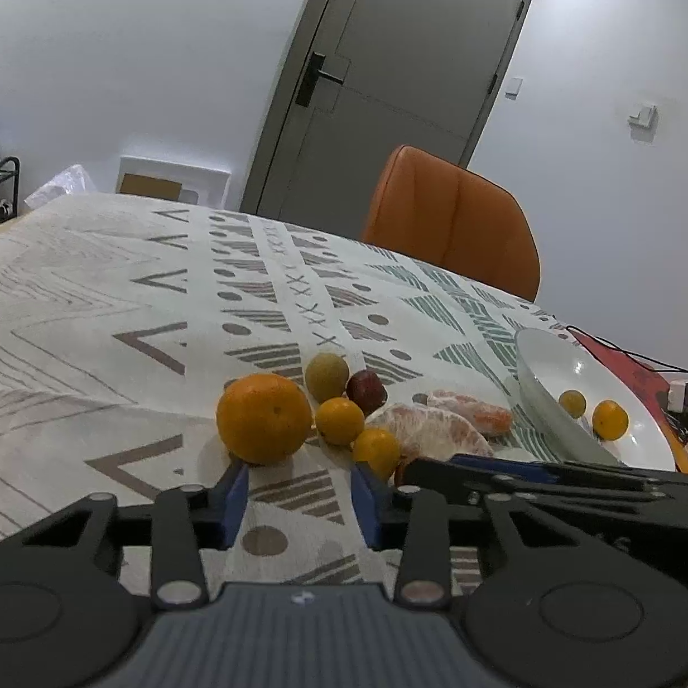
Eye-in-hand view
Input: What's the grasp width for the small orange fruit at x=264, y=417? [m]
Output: Approximately 0.042m
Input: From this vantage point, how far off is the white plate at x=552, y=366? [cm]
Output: Approximately 36.4cm
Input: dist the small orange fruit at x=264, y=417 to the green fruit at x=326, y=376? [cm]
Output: Approximately 6.9cm
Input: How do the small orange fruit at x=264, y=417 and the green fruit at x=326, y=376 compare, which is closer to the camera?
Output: The small orange fruit
